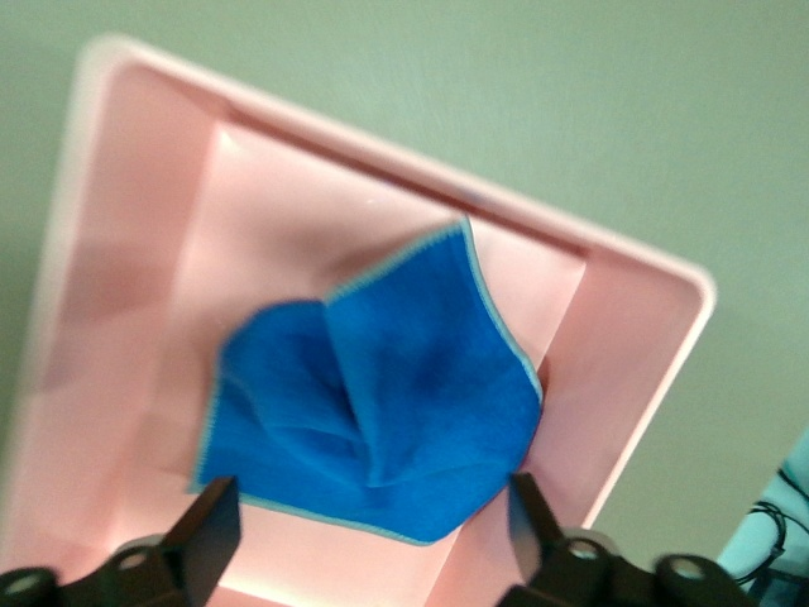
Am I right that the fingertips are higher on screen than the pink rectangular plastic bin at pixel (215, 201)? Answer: No.
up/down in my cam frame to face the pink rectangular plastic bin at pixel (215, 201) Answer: Up.
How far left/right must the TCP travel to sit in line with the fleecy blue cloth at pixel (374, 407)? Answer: Left 6 mm.
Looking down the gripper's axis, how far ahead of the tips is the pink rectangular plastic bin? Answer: Roughly 118 mm.
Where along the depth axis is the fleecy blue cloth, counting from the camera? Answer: Roughly 272 mm.
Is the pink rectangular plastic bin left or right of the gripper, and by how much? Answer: Left 94 mm.
